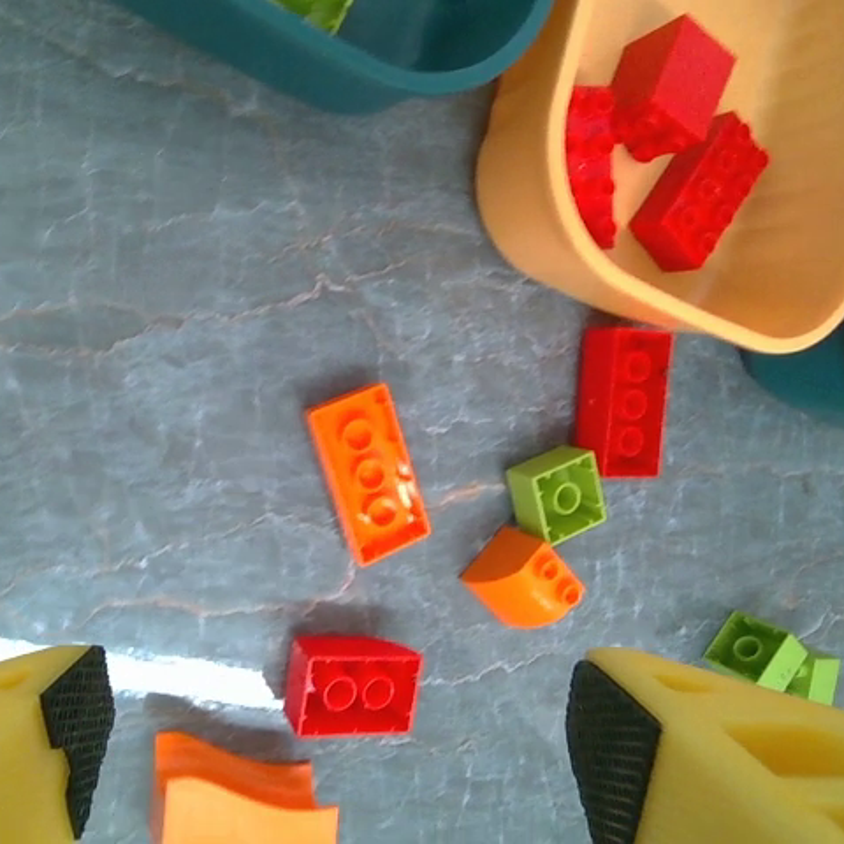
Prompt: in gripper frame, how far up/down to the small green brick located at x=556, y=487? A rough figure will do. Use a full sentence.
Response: For the arm to point straight at the small green brick located at x=556, y=487, its up/down shift in the end effector's frame is 8 cm down.

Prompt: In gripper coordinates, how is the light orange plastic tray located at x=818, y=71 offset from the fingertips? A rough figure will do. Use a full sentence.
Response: To bring the fingertips to the light orange plastic tray located at x=818, y=71, the gripper must move 21 cm to the right, 8 cm up and 28 cm forward.

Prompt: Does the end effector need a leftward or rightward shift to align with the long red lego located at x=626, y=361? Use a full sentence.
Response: To center on the long red lego located at x=626, y=361, the arm must translate right.

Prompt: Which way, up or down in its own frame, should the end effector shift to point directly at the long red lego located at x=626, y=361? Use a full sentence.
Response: In the gripper frame, pointing straight at the long red lego located at x=626, y=361 requires the gripper to move down.

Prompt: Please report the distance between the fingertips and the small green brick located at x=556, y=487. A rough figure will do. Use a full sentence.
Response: Measured at the fingertips, my distance to the small green brick located at x=556, y=487 is 21 cm.

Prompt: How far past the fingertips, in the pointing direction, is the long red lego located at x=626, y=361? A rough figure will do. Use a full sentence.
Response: Depth-wise, along the approach, the long red lego located at x=626, y=361 lies in front of the fingers by 21 cm.

